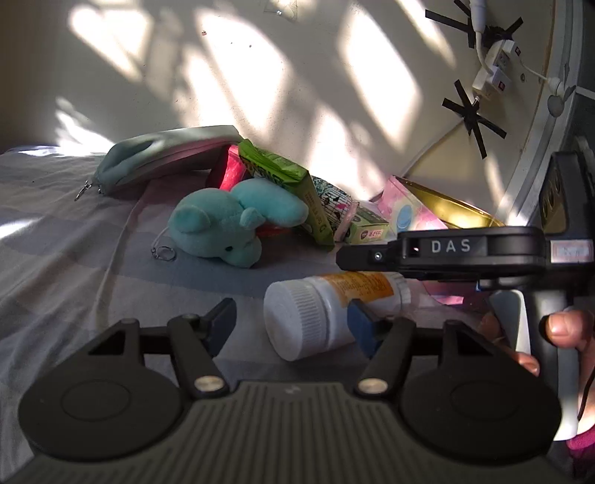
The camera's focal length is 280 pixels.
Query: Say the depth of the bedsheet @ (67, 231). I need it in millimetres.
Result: Around 200 millimetres
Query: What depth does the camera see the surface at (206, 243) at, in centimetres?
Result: Around 20.3 centimetres
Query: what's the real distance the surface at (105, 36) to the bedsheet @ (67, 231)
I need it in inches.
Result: Around 13.8 inches
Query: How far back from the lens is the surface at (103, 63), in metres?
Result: Around 0.313 metres
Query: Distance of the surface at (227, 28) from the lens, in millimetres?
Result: Around 331 millimetres
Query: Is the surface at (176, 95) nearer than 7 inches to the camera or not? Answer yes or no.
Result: No
